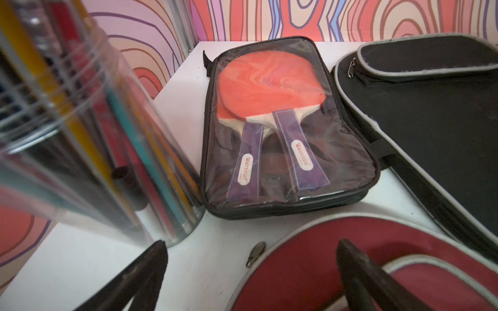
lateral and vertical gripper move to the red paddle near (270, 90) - Right 2.9 cm / up 5.2 cm.
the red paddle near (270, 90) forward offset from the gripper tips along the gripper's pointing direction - 18.9 cm.
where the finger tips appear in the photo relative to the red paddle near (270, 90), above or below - Below.
